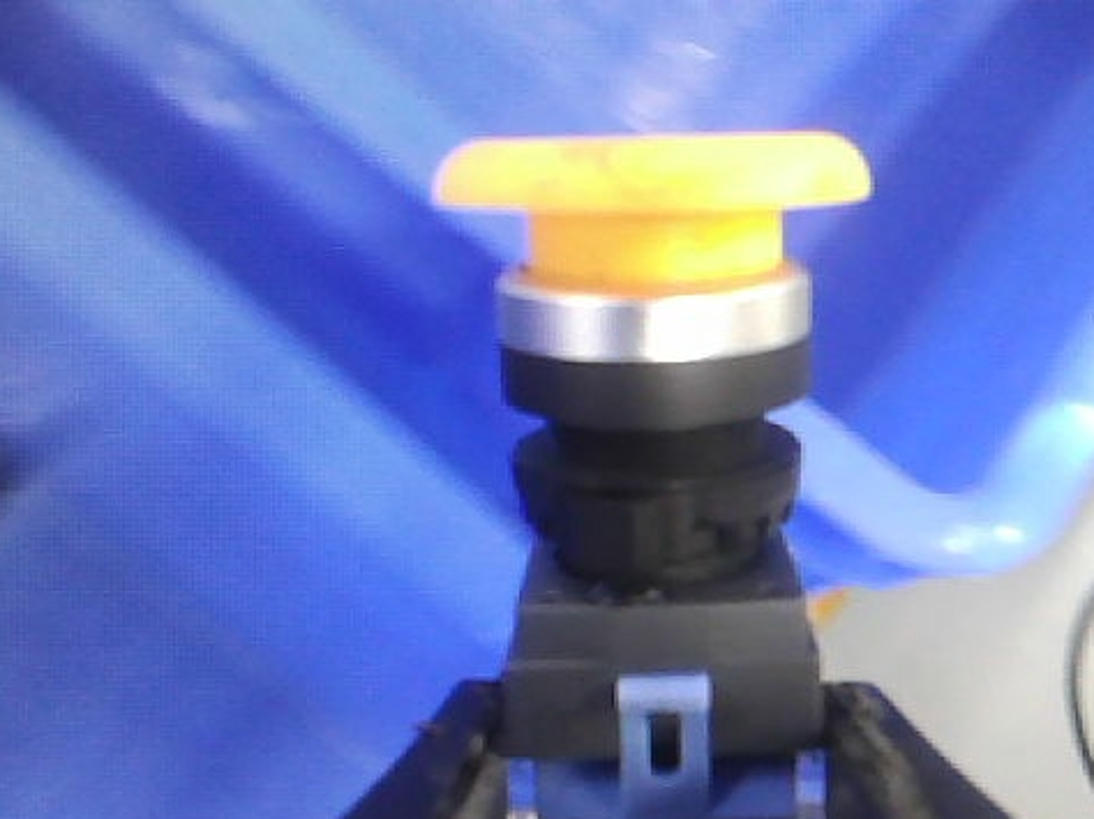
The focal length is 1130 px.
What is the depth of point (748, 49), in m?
0.414
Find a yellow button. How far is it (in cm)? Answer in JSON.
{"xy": [635, 213], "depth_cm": 9.7}
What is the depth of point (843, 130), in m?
0.411
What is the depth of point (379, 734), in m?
0.259
